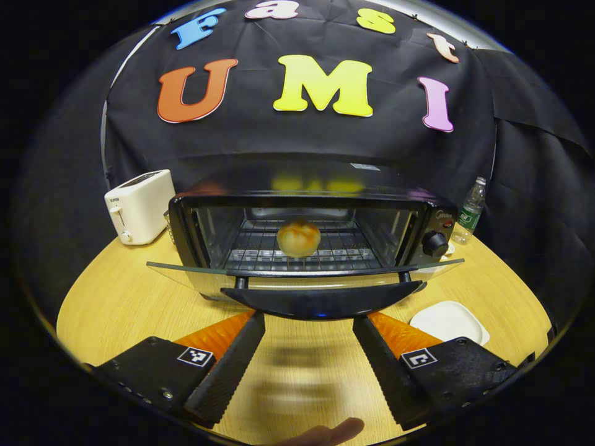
Prompt: What is the depth value of the black electric oven near (x=305, y=207)?
Response: approx. 17.2 centimeters

Prompt: What's the camera's distance to the round golden bun near (x=298, y=238)?
Response: approx. 26.5 centimeters

Prompt: What's the range from the camera to the spot at pixel (x=325, y=83)?
Response: approx. 46.2 centimeters

Prompt: How far are the black electric oven near (x=305, y=207) and the round golden bun near (x=298, y=238) from each other?
Response: approx. 10.1 centimeters

Prompt: Guess how far the spot at pixel (x=164, y=238) is from the lens.
Response: approx. 39.1 centimeters

Prompt: I'm checking: the spot at pixel (x=332, y=118) further than 100 centimeters from the camera? True or false?
Response: false

